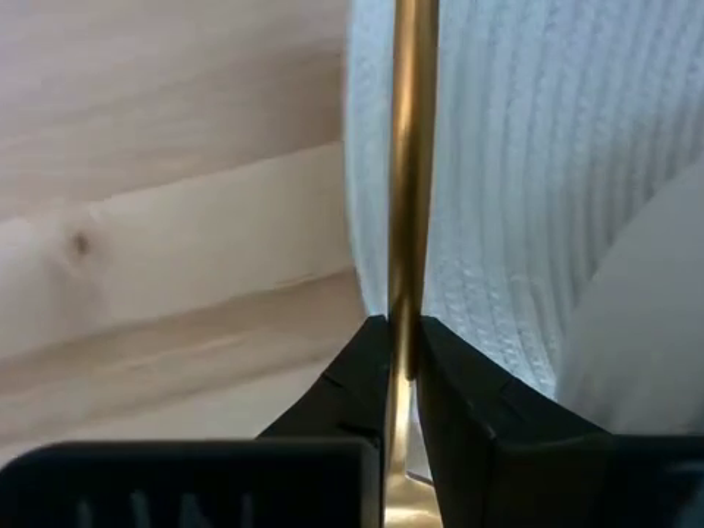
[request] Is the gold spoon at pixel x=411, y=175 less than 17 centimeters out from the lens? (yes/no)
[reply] yes
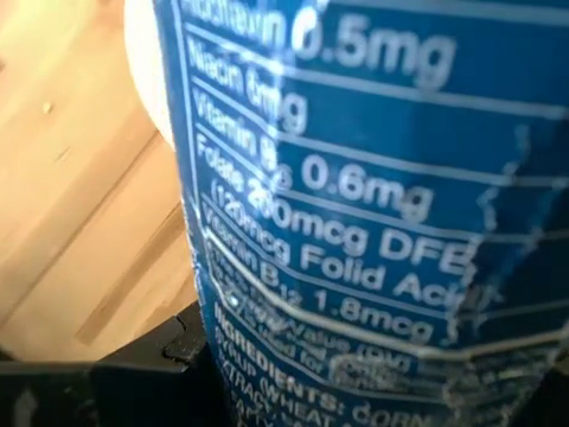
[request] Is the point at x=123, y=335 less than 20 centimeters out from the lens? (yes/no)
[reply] no
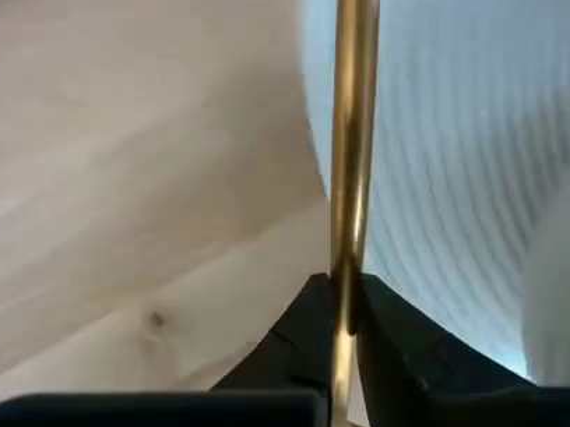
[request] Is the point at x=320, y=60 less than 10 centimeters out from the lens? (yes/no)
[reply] no
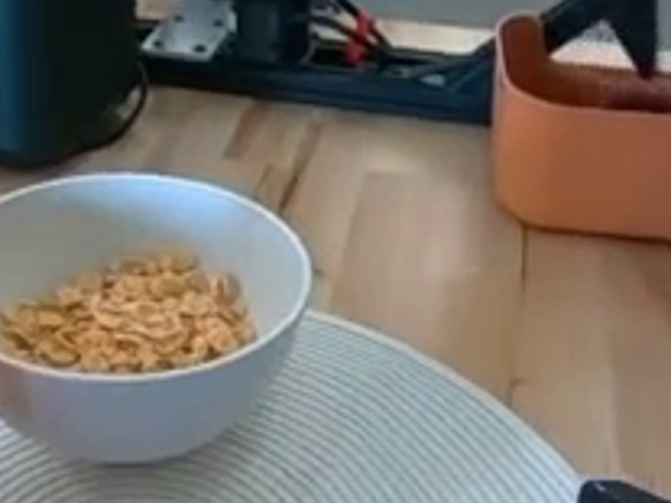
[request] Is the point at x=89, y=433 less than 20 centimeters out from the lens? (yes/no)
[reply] no
